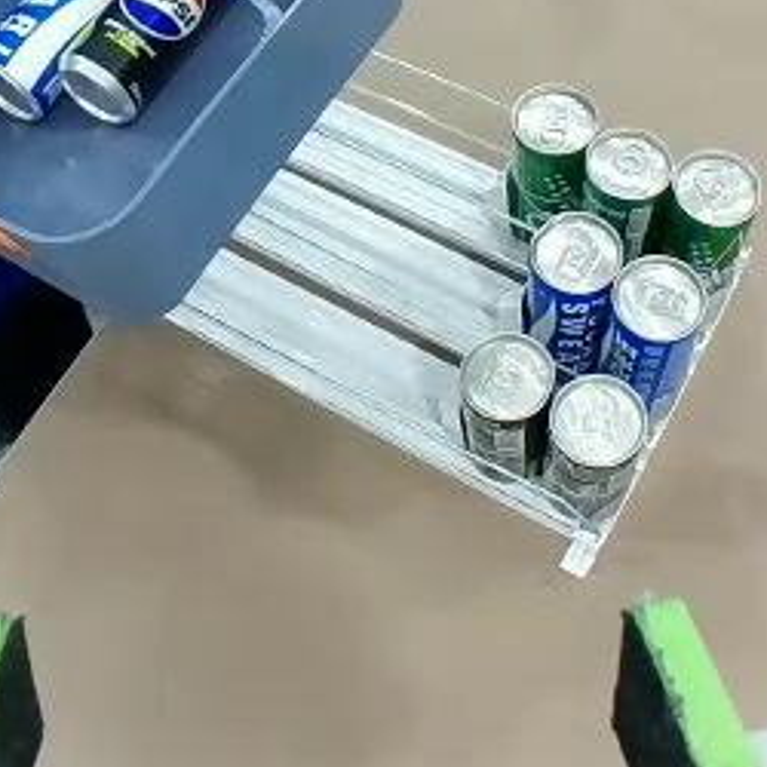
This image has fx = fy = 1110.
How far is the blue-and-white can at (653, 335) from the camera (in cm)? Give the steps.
Actual size ≈ 4.9 cm
Edges: (610, 328), (698, 343)
Apparent size = √((698 - 610)² + (343 - 328)²) = 89 px
Distance = focal length · actual size / apparent size = 1110 · 4.9 / 89 = 61.1 cm
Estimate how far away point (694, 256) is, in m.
0.629
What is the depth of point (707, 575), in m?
0.641
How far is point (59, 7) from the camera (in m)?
0.571
